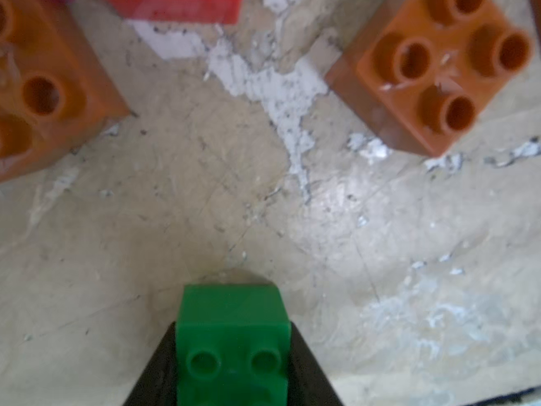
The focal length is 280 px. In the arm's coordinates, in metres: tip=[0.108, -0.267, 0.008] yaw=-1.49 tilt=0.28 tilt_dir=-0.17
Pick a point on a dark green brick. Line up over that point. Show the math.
Dark green brick: pixel (232, 367)
Where the gripper would land: (234, 337)
Offset right in the image ≈ -0.003 m
Offset up in the image ≈ 0.006 m (as if seen from straight overhead; perspective puts the point's pixel below the landing spot)
Image right, in the arm's axes = (cos(yaw), sin(yaw)) = (cos(-1.49), sin(-1.49)) = (0.081, -0.997)
Image up, in the arm's axes = (-sin(yaw), cos(yaw)) = (0.997, 0.081)
Move = offset right × image right + offset up × image up = -0.003 × (0.081, -0.997) + 0.006 × (0.997, 0.081) = (0.006, 0.003) m
Goal = tip + move = (0.108, -0.267) + (0.006, 0.003) = (0.114, -0.264) m
Distance to move = √(0.006² + 0.003²) = 0.007 m
Already lined up (within 0.02 m)? 0.007 < 0.02, so yes
